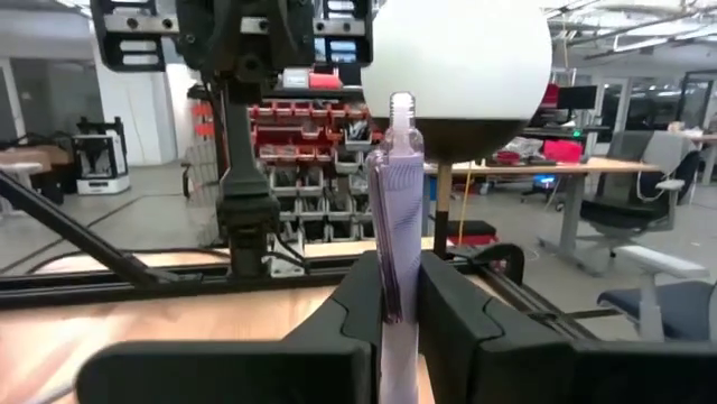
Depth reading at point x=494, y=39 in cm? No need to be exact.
32
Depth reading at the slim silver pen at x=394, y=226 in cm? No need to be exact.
9
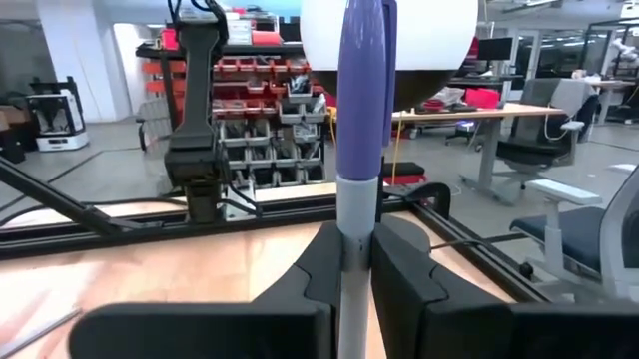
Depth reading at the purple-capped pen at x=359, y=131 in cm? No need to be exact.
9
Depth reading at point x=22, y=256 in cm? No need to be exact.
46
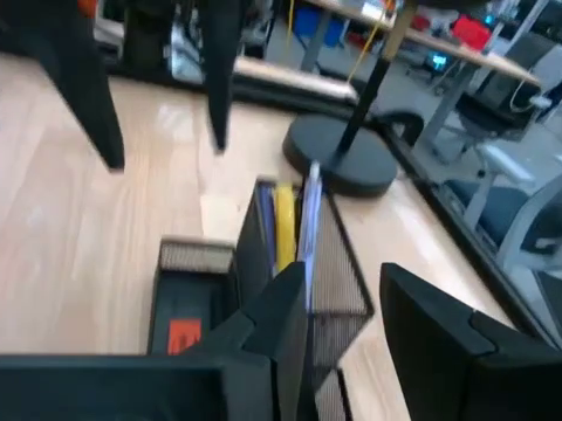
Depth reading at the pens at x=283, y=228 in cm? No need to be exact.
23
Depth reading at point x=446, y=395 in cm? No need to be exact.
6
